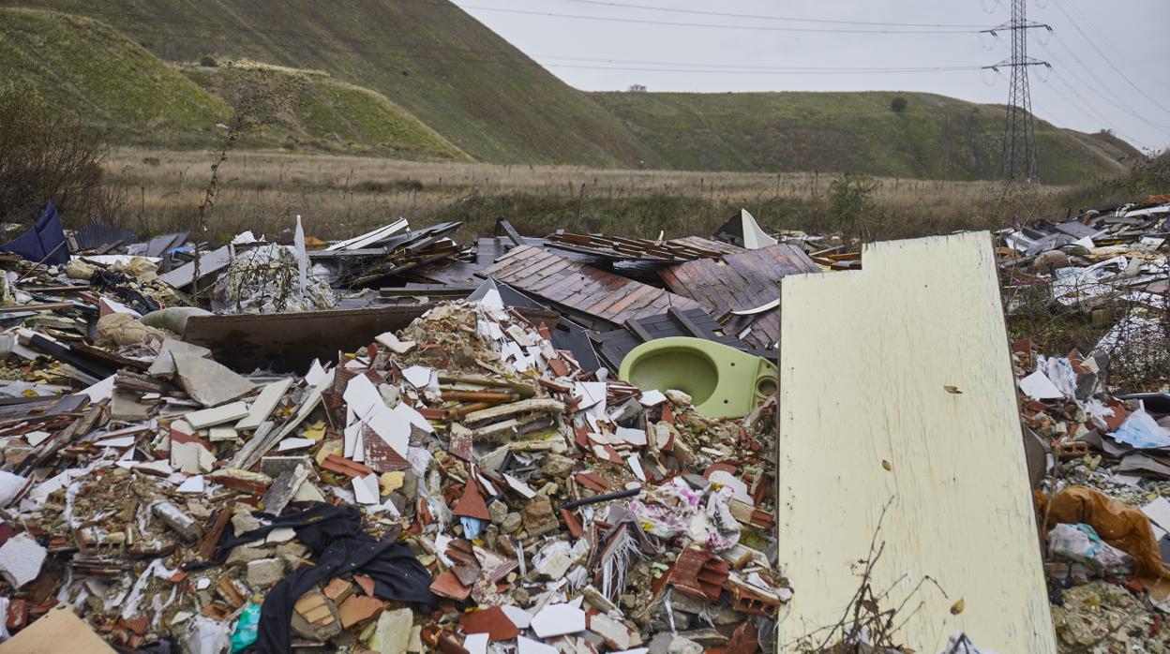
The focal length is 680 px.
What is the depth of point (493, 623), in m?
3.082
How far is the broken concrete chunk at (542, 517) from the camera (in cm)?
358.6
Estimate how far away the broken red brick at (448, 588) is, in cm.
317.4
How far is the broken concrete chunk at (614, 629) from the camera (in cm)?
314.5
